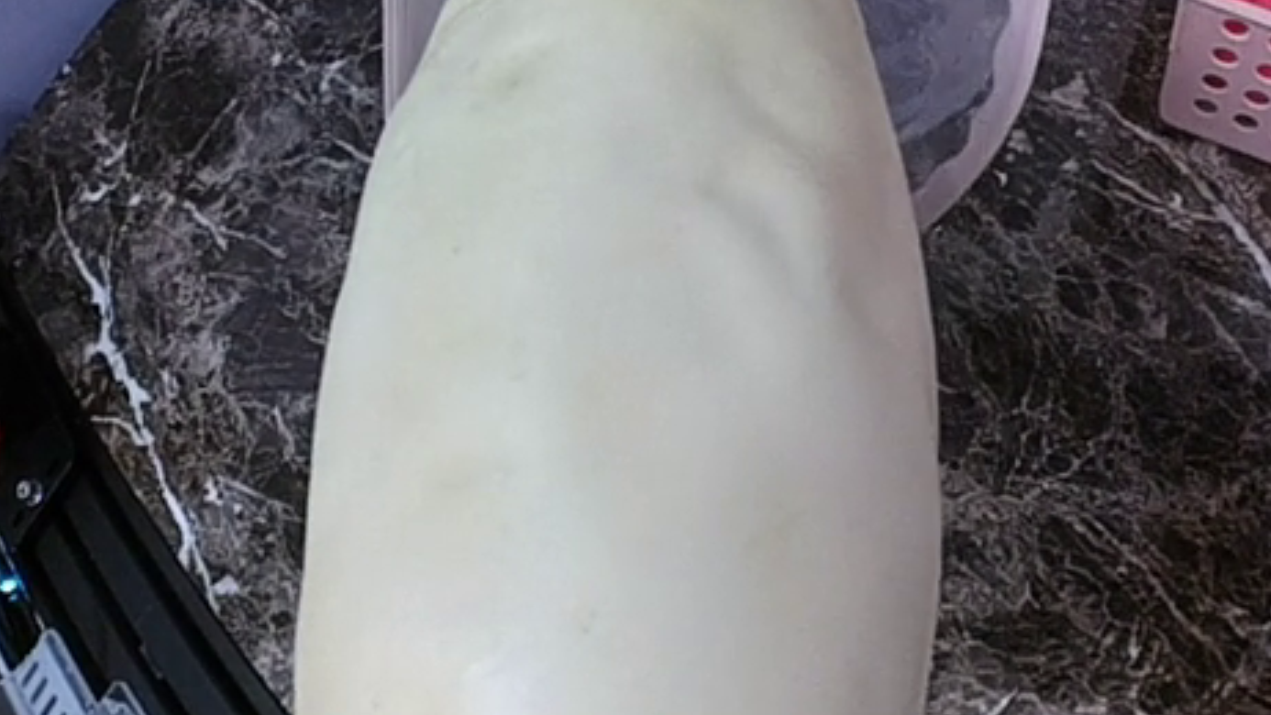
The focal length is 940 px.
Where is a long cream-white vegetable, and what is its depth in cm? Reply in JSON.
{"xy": [625, 545], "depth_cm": 6.3}
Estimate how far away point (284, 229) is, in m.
0.403
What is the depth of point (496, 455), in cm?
6.8
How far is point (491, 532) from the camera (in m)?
0.065
